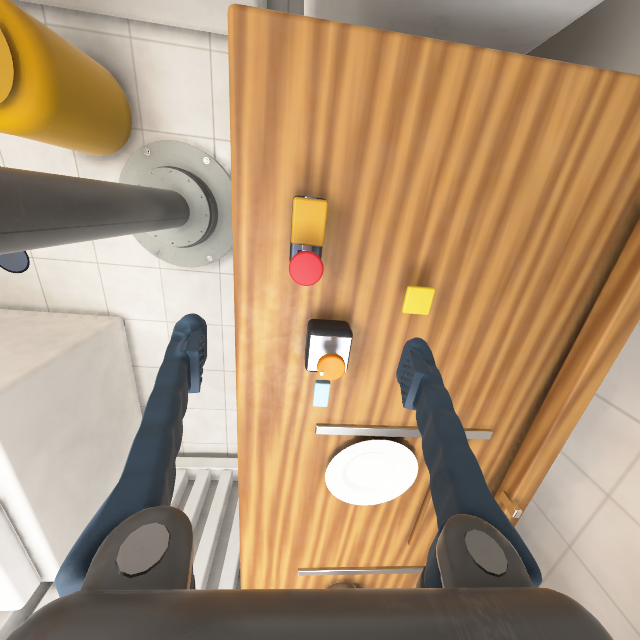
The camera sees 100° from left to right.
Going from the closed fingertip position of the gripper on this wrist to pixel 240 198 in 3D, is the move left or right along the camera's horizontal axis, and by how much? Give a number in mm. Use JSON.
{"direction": "left", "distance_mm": 132}

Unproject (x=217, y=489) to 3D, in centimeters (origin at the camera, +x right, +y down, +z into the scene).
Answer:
(-62.5, 103.4, 162.5)

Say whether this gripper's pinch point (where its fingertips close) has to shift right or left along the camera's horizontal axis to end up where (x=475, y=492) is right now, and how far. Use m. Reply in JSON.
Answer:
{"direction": "right", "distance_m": 0.055}

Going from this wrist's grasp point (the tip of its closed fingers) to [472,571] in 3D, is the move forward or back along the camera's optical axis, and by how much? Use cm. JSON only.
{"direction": "back", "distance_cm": 11.7}

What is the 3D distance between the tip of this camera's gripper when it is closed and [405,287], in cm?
42.8

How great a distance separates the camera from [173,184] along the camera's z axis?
43.61 inches

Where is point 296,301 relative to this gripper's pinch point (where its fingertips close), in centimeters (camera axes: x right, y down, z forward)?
(-4.0, -5.6, 37.4)

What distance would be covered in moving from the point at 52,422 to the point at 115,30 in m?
1.542

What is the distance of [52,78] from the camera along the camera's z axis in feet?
2.517

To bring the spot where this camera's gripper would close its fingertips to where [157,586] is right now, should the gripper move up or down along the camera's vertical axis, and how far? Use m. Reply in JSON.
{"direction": "down", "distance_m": 0.032}

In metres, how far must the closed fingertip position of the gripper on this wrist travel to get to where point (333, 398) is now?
0.508

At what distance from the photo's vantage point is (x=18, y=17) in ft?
2.306

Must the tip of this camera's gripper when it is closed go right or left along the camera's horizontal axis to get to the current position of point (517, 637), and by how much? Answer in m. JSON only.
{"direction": "right", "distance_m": 0.040}

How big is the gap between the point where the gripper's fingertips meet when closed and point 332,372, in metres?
0.315

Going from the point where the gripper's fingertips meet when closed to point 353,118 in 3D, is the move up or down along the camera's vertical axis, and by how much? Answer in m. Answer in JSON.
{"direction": "up", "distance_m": 0.347}

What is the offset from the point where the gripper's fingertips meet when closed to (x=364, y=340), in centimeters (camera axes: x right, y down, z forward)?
(10.8, 2.8, 41.9)

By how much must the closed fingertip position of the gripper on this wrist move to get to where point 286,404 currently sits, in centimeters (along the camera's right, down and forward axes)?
(-7.3, 18.8, 47.4)

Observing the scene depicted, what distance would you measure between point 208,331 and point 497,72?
1504 millimetres

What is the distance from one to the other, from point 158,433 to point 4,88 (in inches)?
47.63

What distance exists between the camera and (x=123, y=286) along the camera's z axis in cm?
139.5
